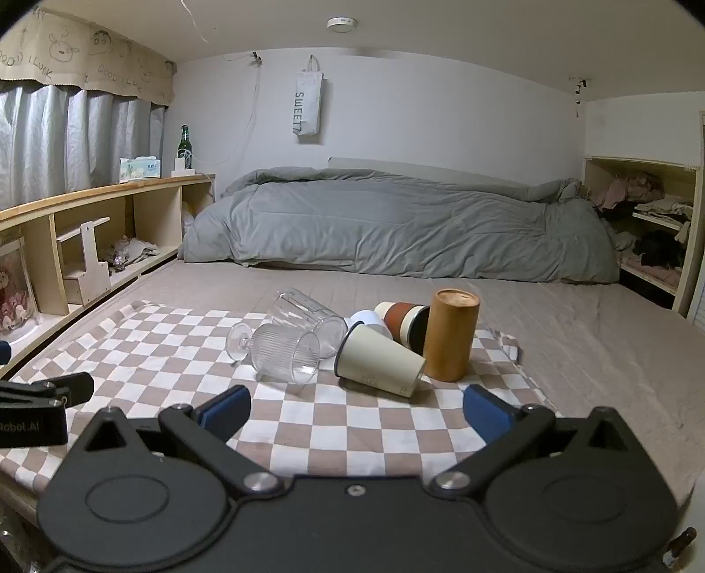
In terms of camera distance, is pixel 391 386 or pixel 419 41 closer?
pixel 391 386

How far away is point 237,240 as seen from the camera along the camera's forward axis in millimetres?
1115

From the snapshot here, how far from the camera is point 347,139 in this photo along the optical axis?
1.380 meters

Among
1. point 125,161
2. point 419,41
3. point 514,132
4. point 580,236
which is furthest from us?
point 514,132

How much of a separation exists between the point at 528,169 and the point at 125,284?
72.31 inches

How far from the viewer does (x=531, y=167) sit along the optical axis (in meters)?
1.434

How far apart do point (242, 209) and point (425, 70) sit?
1.076 m

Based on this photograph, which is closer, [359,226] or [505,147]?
[359,226]

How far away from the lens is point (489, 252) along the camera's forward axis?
119.8 cm

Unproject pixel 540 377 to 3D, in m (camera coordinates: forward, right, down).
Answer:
(0.595, 0.373, 0.148)

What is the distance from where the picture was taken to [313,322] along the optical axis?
477mm

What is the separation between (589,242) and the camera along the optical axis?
119.8 cm

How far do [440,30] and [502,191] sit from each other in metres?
0.807

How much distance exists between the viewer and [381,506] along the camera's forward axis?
0.162ft

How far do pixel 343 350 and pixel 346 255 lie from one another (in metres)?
0.779

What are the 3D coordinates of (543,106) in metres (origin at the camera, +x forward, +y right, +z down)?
(1.303, 0.974, -1.055)

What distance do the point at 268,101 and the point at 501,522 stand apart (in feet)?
5.429

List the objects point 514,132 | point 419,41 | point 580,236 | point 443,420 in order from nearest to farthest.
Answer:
point 443,420 → point 419,41 → point 580,236 → point 514,132

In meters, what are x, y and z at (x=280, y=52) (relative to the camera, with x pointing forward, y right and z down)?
(1.184, -0.381, -1.203)

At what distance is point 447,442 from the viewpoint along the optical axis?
1.130ft

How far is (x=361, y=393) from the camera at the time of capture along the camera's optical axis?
42.4 centimetres

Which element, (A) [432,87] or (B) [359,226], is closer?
(B) [359,226]

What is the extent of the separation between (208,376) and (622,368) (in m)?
0.886
